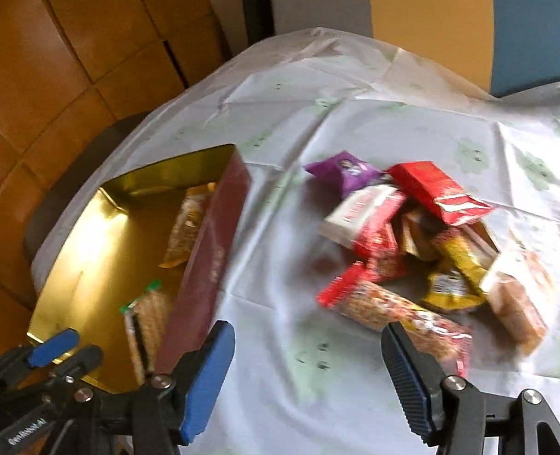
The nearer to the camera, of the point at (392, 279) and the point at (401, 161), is the point at (392, 279).
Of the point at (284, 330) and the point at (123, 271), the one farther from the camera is the point at (123, 271).
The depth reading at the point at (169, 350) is 177 millimetres.
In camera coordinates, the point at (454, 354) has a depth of 148 millimetres.
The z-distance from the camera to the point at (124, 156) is 559 millimetres.
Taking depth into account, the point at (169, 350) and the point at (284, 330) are 91 millimetres apart.
